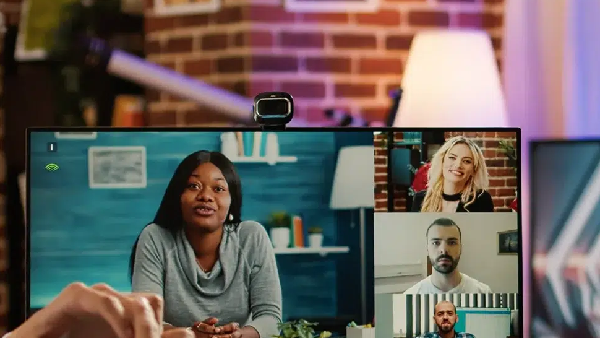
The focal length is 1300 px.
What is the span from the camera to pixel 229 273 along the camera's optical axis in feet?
5.07

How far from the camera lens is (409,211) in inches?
62.1

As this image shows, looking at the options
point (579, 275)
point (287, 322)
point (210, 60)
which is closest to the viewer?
point (287, 322)

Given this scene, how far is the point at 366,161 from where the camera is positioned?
1.59 m

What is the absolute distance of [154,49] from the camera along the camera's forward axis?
4196 mm

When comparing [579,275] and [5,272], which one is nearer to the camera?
[579,275]

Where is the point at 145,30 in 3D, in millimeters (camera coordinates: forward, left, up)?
(4421, 521, 466)

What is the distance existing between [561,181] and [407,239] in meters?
1.77

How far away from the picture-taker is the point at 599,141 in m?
3.21

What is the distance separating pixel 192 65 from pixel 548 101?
3.57 ft

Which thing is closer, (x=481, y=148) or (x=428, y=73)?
(x=481, y=148)

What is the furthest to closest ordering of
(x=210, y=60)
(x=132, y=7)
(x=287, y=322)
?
1. (x=132, y=7)
2. (x=210, y=60)
3. (x=287, y=322)

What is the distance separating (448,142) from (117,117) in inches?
117

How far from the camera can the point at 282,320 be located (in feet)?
5.10

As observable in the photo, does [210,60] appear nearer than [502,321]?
No

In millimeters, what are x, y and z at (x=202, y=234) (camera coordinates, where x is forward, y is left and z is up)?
(1560, 117, -79)

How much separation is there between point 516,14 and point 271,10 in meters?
0.74

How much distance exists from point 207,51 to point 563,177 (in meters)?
1.22

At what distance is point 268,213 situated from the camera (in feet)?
5.12

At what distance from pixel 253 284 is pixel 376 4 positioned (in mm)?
2458

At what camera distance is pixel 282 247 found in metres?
1.55

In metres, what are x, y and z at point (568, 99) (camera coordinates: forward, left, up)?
(3.72, -0.77, 0.20)

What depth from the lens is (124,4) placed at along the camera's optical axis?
466 cm
